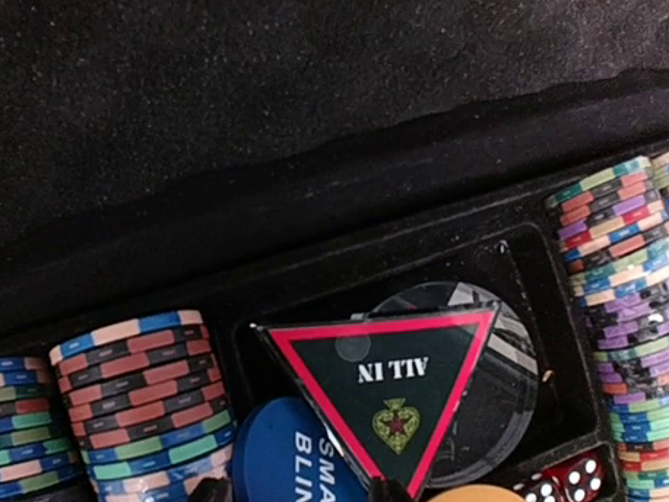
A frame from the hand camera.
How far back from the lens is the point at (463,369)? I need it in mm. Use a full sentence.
The point at (463,369) has a depth from the camera of 124 mm.

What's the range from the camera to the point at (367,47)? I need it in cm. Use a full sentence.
The camera is separated from the point at (367,47) by 10.3 cm.

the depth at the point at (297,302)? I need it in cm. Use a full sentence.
The point at (297,302) lies at roughly 12.6 cm from the camera.

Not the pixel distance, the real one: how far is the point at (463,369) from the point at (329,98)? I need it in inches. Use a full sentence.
From the point at (463,369) to the point at (329,98) it is 3.0 in.

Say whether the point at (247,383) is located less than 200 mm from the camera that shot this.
yes

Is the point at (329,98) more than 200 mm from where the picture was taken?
no

